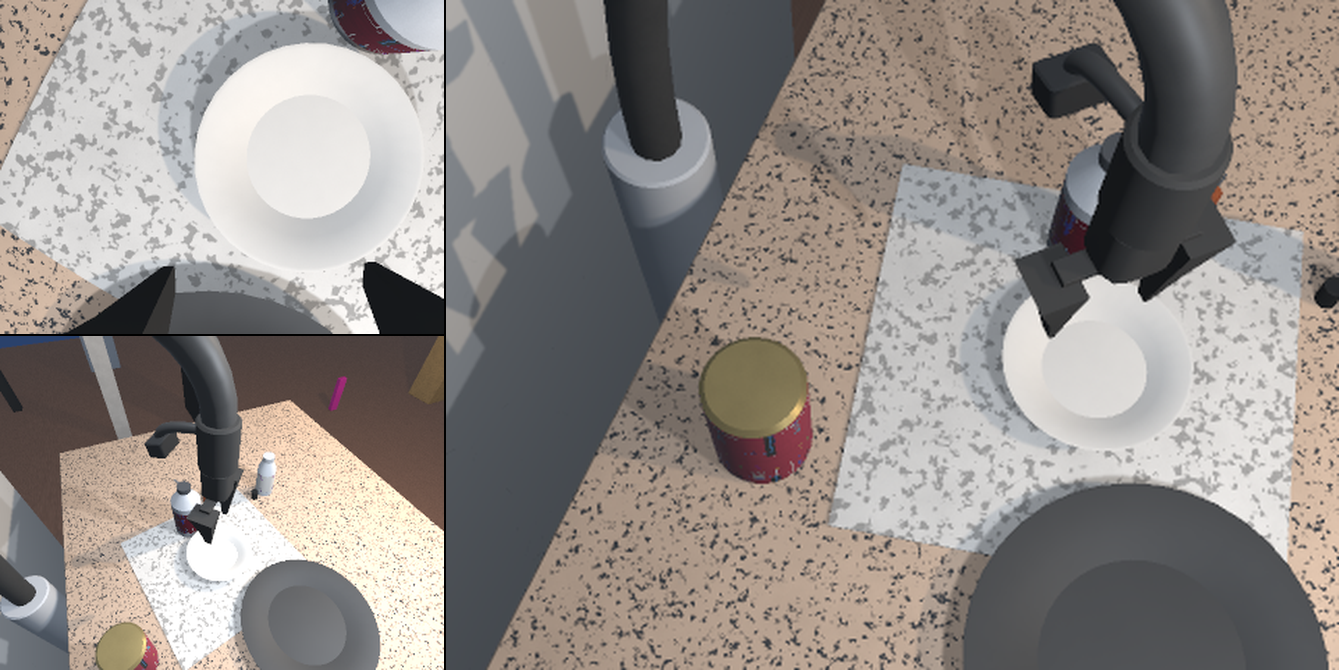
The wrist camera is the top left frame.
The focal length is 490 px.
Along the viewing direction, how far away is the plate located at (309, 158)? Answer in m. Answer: 0.312m.
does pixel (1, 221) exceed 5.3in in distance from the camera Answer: Yes.
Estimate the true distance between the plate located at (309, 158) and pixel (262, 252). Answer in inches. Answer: 2.7in.
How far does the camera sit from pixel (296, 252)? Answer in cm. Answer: 31.3cm.
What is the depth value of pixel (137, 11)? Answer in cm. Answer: 30.0cm.
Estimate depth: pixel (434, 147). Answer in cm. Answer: 31.1cm.
